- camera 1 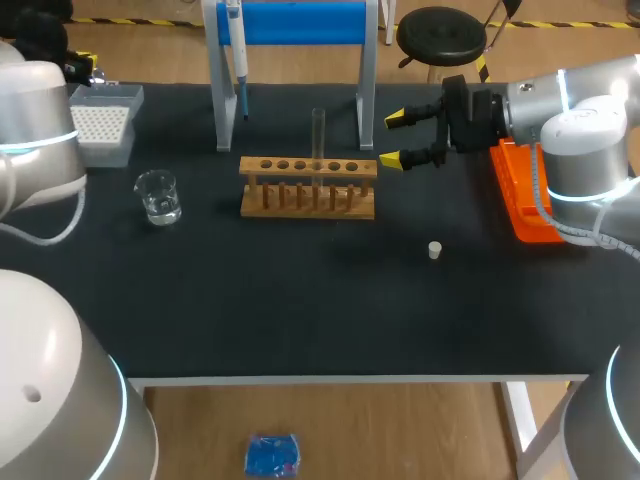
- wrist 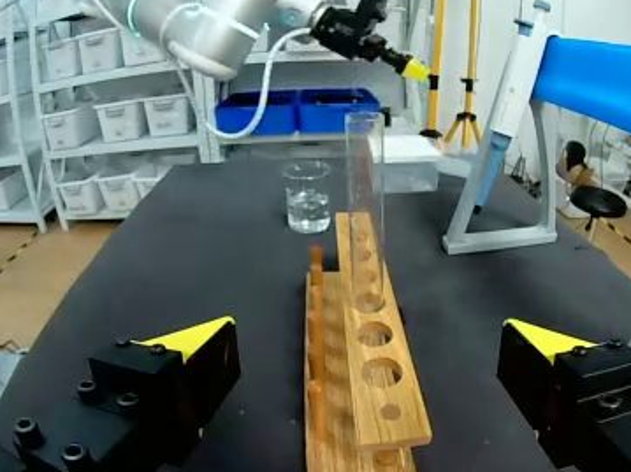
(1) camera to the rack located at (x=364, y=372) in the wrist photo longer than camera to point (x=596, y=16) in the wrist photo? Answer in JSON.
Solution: {"answer": false}
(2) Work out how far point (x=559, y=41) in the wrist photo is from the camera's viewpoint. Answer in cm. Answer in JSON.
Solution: {"answer_cm": 25}
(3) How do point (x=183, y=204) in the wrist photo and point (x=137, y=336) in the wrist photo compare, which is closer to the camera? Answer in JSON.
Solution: {"answer": "point (x=137, y=336) in the wrist photo"}
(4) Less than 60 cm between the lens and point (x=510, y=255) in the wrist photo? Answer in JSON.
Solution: {"answer": true}
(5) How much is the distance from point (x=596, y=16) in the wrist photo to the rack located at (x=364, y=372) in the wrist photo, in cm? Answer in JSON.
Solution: {"answer_cm": 328}
